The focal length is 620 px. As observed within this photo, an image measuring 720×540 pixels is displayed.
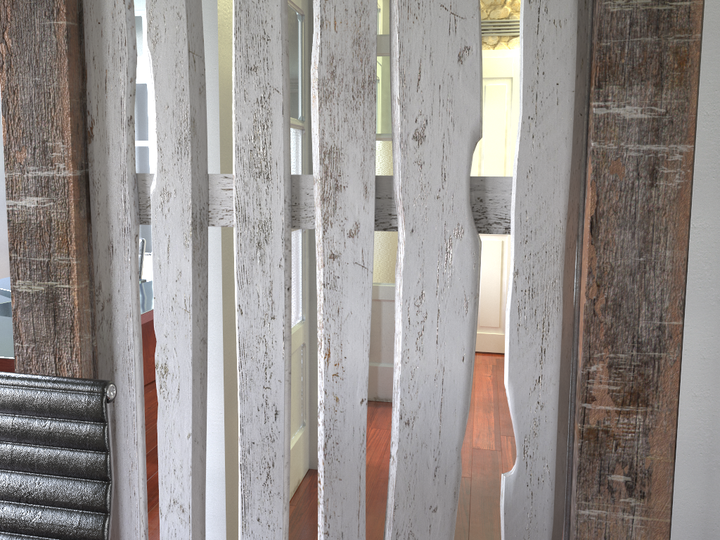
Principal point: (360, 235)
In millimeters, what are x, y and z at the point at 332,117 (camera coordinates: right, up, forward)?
(-57, 248, 1313)

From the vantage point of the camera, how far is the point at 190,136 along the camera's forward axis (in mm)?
1380

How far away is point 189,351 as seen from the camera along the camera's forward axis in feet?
4.71

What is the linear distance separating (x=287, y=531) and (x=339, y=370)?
1.37ft

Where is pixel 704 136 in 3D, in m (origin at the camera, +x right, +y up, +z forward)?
(0.63, 0.18, 1.14)

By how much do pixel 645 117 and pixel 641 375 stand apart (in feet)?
1.62

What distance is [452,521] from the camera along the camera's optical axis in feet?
4.44

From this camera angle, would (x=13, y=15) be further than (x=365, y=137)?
Yes

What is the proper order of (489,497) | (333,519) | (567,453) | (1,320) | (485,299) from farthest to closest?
(485,299) → (1,320) → (489,497) → (333,519) → (567,453)

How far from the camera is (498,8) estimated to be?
14.9 ft

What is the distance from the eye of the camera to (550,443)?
1294mm

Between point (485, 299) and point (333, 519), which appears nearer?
point (333, 519)

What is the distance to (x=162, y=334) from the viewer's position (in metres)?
1.44

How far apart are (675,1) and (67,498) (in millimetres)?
1408

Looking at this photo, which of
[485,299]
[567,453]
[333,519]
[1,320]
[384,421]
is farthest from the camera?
[485,299]

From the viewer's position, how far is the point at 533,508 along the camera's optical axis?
4.31ft

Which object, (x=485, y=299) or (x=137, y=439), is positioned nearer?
(x=137, y=439)

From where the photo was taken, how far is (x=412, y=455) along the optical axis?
1.36 m

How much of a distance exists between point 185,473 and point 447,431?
2.07 ft

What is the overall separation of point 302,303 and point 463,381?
1.56m

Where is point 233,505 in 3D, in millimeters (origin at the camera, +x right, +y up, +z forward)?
(-368, -787, 1815)

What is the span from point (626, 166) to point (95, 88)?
1.14 meters

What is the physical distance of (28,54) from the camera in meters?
1.39
